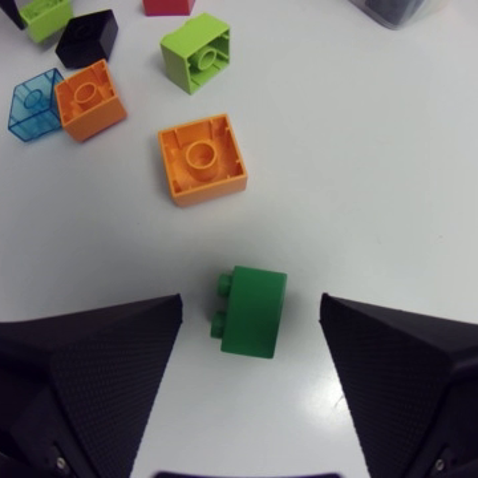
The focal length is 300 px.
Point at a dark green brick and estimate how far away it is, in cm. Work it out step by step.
Position in the image: (251, 312)
Edges: (240, 355), (254, 268)
Size in the image = sqrt((254 - 240)^2 + (355 - 268)^2) = 88 px
Physical size ≈ 3.2 cm
Distance = focal length * physical size / size in the image = 300 * 3.2 / 88 = 10.9 cm
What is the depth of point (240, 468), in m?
0.12
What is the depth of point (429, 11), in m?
0.18
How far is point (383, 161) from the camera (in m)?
0.15
